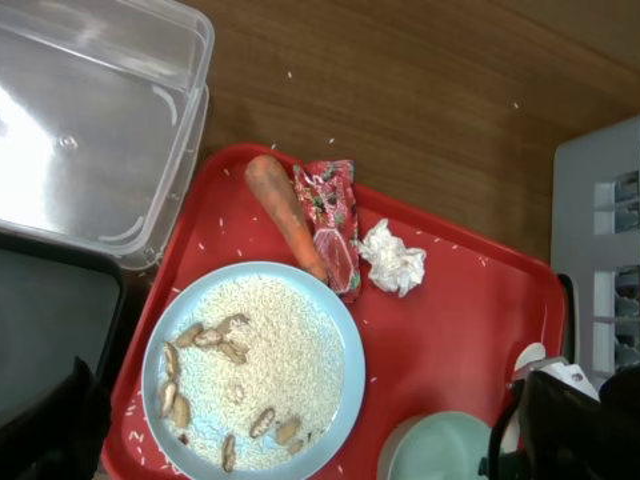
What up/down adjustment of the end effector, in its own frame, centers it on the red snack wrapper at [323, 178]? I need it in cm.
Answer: Go 5.1 cm down.
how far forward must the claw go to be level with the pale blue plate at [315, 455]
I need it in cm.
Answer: 17.8 cm along the approach axis.
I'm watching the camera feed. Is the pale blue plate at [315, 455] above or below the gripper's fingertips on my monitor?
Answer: In the picture, the pale blue plate at [315, 455] is below the gripper's fingertips.
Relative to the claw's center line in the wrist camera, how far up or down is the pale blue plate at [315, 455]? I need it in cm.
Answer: That's 25.2 cm down, gripper frame.
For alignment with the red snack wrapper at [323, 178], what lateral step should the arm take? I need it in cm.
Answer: 0.8 cm right or so.
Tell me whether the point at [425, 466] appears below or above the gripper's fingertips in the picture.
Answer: The point at [425, 466] appears below the gripper's fingertips in the picture.
